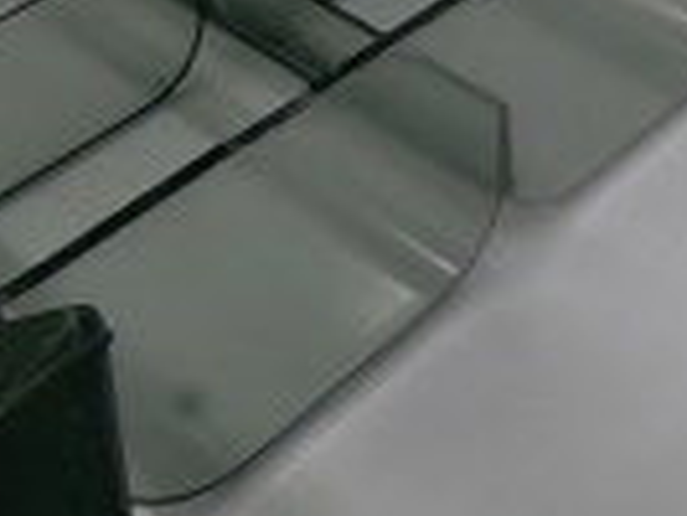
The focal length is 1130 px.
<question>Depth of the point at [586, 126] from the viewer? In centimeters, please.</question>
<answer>14.9 cm</answer>
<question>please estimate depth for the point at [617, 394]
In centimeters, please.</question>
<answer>13.3 cm</answer>
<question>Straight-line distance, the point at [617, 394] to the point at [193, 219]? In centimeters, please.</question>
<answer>5.7 cm</answer>
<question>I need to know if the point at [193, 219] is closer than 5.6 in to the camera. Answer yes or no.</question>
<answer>yes</answer>
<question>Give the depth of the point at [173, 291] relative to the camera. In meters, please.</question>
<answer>0.110 m</answer>
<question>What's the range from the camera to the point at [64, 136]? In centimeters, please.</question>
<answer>17.7 cm</answer>
